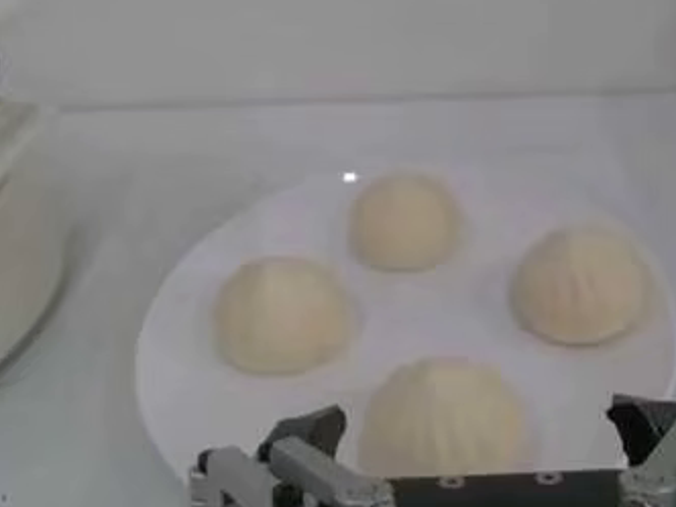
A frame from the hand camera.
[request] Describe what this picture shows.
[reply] Pale, dome-shaped buns sit on a round white surface, with parts of a black and grey gripper visible along the bottom edge.
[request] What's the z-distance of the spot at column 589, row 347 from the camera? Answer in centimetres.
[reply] 37.8
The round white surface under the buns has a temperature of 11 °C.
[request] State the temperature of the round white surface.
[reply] The round white surface is at 11 °C.
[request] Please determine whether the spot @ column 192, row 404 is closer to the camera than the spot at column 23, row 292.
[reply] Yes.
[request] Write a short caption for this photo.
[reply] A robot gripper hovers near pale buns resting on a round white surface.
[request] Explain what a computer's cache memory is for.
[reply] Cache memory stores frequently used data close to the processor so it can be accessed faster.
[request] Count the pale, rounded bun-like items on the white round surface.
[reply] Four bun-like items
